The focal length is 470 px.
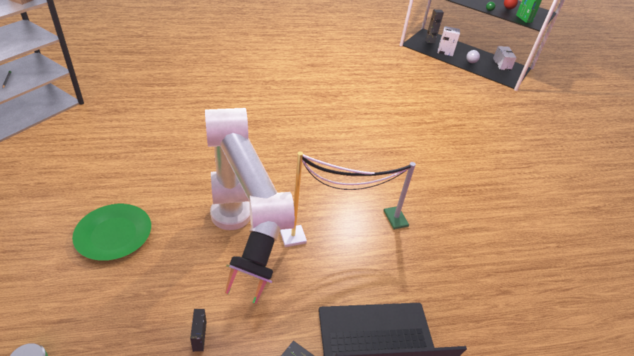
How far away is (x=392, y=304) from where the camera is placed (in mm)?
1366

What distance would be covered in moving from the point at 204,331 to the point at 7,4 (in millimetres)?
1317

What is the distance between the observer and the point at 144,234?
4.814 ft

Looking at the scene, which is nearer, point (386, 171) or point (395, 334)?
point (395, 334)

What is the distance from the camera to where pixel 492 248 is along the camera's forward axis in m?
1.575

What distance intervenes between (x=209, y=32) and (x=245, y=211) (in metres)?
1.342

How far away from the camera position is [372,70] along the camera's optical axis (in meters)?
2.358

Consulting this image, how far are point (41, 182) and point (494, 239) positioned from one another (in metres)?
1.575

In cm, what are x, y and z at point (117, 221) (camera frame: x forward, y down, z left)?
(150.8, 14.1, 64.5)

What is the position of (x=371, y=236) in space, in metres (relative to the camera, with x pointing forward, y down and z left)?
(1.565, 0.196, -0.182)

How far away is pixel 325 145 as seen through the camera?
74.57 inches

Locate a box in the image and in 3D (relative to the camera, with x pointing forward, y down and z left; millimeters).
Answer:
[198, 330], at (1192, 390, 303)

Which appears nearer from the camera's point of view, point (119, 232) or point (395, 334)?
point (395, 334)

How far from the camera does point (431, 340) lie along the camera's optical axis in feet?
4.251

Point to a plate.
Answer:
[112,232]

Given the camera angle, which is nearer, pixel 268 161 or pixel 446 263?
pixel 446 263

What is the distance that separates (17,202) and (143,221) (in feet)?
1.417

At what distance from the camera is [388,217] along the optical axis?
162.2 cm

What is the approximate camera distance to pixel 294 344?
48.45 inches
